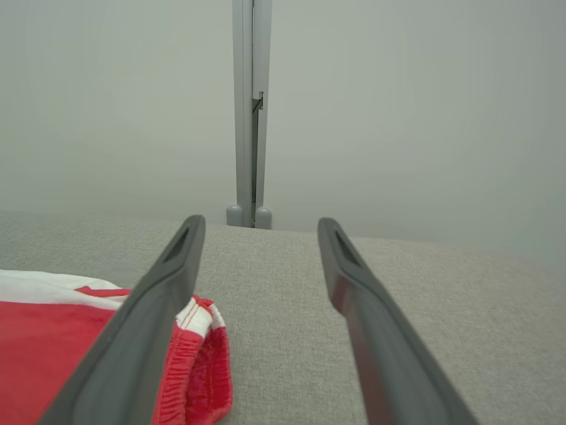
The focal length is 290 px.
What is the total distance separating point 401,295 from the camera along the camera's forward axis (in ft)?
0.98

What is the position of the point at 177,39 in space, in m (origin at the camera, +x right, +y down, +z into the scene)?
(-0.197, -0.324, 0.514)

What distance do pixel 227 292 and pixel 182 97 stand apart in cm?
45.1

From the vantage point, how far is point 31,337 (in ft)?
0.68

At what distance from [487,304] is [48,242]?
1.644 ft

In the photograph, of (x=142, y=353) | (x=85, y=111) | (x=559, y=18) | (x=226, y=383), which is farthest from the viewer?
(x=85, y=111)

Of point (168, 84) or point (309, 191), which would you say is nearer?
point (168, 84)

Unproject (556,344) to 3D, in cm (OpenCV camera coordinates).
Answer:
(24.3, 11.7, 25.8)

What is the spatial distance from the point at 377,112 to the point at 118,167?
0.59 meters

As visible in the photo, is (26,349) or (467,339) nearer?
(26,349)

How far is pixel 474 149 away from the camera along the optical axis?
1.901ft

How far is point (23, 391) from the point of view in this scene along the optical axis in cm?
17.8

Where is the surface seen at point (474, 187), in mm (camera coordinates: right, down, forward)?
(403, -53, 620)

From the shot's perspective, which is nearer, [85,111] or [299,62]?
[299,62]

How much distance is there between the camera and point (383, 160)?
60.5 cm

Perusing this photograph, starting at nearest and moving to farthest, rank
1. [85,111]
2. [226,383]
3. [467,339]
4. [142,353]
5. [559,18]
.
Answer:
1. [142,353]
2. [226,383]
3. [467,339]
4. [559,18]
5. [85,111]

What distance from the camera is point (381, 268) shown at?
1.101 feet

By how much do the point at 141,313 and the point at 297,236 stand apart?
33.8 centimetres

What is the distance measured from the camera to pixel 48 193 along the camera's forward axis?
0.71 m

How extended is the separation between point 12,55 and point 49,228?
0.47 m

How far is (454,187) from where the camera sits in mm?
623

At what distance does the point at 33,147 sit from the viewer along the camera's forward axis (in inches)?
25.35

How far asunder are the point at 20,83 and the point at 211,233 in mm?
601
